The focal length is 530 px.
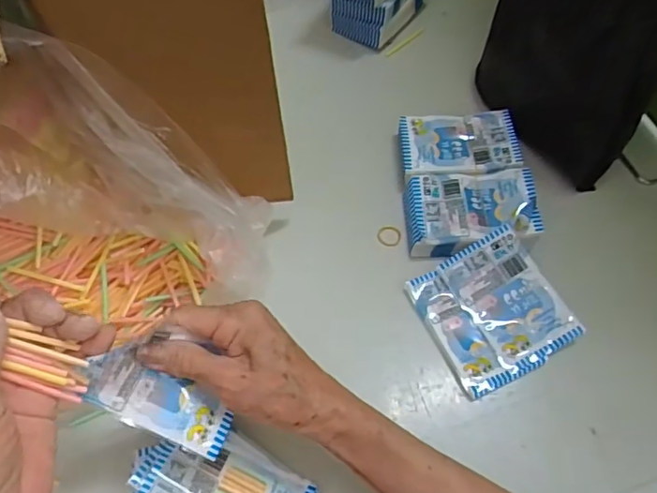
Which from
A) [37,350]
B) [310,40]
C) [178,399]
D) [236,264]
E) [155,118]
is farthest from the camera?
[310,40]

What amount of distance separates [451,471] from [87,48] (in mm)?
330

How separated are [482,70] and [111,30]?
1.198ft

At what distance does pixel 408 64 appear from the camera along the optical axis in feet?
1.91

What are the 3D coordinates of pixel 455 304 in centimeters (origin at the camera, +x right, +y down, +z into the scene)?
(10.5, 4.7, 43.8)

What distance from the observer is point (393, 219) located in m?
0.48

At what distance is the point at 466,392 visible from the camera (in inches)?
16.01

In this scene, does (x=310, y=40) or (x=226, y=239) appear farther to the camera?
(x=310, y=40)

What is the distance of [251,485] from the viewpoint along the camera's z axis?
358mm

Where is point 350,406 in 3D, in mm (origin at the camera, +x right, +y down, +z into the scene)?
(13, 94, 315)

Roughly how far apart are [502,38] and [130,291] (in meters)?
0.41

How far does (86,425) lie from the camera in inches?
15.67

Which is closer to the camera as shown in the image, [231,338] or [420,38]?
[231,338]

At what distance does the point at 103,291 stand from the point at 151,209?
8.4cm

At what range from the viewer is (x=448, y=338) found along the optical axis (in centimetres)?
42.9

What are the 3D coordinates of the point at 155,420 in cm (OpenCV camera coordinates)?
(-10.2, 10.2, 31.4)

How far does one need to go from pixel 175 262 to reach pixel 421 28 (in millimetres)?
393

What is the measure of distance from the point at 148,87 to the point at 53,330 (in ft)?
0.52

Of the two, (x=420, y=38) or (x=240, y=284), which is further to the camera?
(x=420, y=38)

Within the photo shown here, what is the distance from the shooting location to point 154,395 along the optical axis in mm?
319

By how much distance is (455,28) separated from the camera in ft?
2.05

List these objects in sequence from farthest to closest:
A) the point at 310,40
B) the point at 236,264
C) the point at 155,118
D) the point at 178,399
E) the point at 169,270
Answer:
1. the point at 310,40
2. the point at 169,270
3. the point at 236,264
4. the point at 155,118
5. the point at 178,399

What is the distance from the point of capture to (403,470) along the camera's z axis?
0.31 metres
